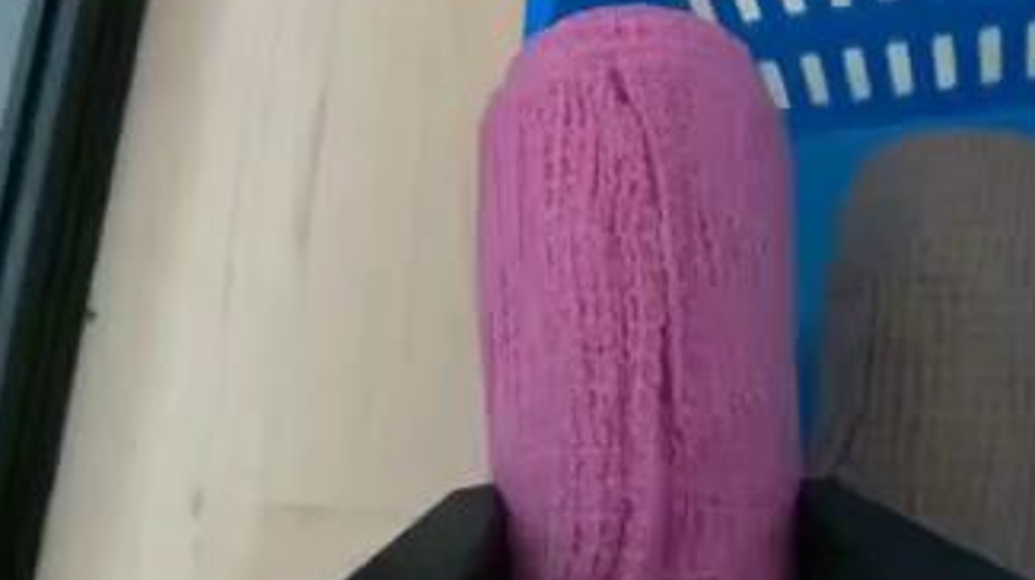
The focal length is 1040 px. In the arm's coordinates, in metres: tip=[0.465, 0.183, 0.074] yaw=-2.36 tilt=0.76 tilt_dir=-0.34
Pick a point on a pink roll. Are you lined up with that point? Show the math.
Pink roll: at (638, 393)
Going straight down, the gripper lands at: (648, 516)
Offset right in the picture ≈ 0.005 m
Offset up in the picture ≈ 0.008 m
Picture right, in the arm's axes = (cos(yaw), sin(yaw)) = (cos(-2.36), sin(-2.36)) = (-0.710, -0.704)
Picture up, in the arm's axes = (-sin(yaw), cos(yaw)) = (0.704, -0.710)
Move = offset right * picture right + offset up * picture up = 0.005 * (-0.710, -0.704) + 0.008 * (0.704, -0.710) = (0.002, -0.009) m
Target = tip + move = (0.465, 0.183) + (0.002, -0.009) = (0.467, 0.174) m
Distance to move = sqrt(0.002^2 + (-0.009)^2) = 0.009 m
Lined up (within 0.02 m)? 0.009 < 0.02, so yes
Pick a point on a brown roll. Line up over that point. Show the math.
Brown roll: at (966, 358)
Going straight down, the gripper lands at: (648, 516)
Offset right in the picture ≈ 0.033 m
Offset up in the picture ≈ 0.021 m
Picture right, in the arm's axes = (cos(yaw), sin(yaw)) = (cos(-2.36), sin(-2.36)) = (-0.710, -0.704)
Picture up, in the arm's axes = (-sin(yaw), cos(yaw)) = (0.704, -0.710)
Move = offset right * picture right + offset up * picture up = 0.033 * (-0.710, -0.704) + 0.021 * (0.704, -0.710) = (-0.009, -0.038) m
Target = tip + move = (0.465, 0.183) + (-0.009, -0.038) = (0.456, 0.145) m
Distance to move = sqrt((-0.009)^2 + (-0.038)^2) = 0.039 m
Lined up before the move (within 0.02 m)? 0.039 >= 0.02, so no
